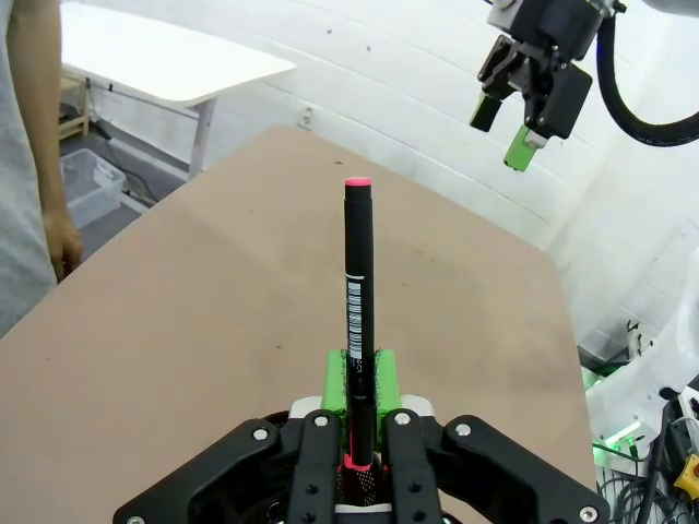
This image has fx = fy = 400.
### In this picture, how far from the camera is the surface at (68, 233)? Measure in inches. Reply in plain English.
The surface at (68, 233) appears at a camera distance of 17.7 inches.

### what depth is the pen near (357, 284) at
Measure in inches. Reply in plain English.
The pen near (357, 284) appears at a camera distance of 5.0 inches.

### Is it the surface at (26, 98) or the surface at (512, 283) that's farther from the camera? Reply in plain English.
For the surface at (26, 98) versus the surface at (512, 283), the deeper object is the surface at (512, 283).

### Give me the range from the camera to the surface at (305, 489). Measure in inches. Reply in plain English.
Measured from the camera, the surface at (305, 489) is 3.1 inches away.

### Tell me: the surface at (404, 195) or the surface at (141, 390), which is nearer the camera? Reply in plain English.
In this photo, of the surface at (404, 195) and the surface at (141, 390), the one closer to the camera is the surface at (141, 390).

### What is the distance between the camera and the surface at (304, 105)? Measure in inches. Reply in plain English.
The scene depth at the surface at (304, 105) is 62.2 inches.

